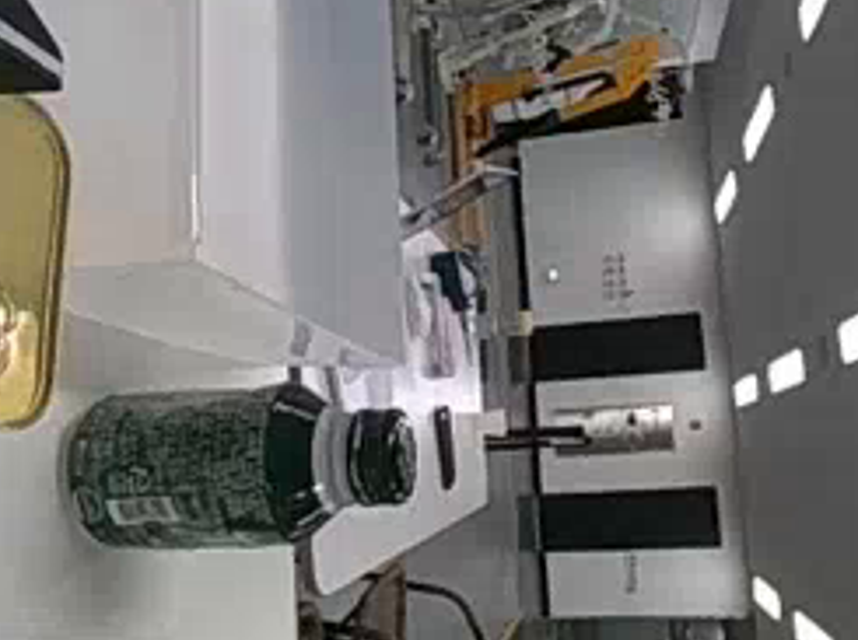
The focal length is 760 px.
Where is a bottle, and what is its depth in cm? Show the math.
Pixel: (204, 466)
Opposite edges: (72, 480), (414, 453)
Size in pixels = sqrt((414 - 72)**2 + (480 - 453)**2) = 343 px
Actual size ~ 13.4 cm
Depth = focal length * actual size / size in pixels = 760 * 13.4 / 343 = 29.7 cm
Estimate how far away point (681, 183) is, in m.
7.308
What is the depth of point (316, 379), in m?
0.864
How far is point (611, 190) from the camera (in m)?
7.428
